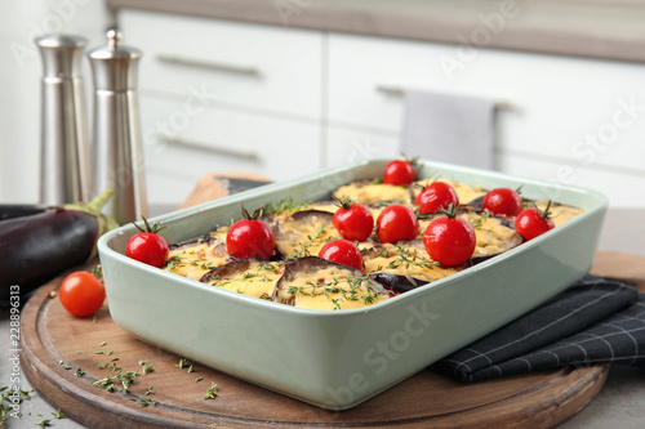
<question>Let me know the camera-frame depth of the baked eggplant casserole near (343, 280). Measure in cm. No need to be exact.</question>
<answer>75 cm</answer>
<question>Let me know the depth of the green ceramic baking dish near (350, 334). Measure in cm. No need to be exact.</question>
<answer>69 cm</answer>
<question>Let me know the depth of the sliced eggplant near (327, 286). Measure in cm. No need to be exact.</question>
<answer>74 cm</answer>
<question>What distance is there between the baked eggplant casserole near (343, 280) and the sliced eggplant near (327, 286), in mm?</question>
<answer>18 mm</answer>
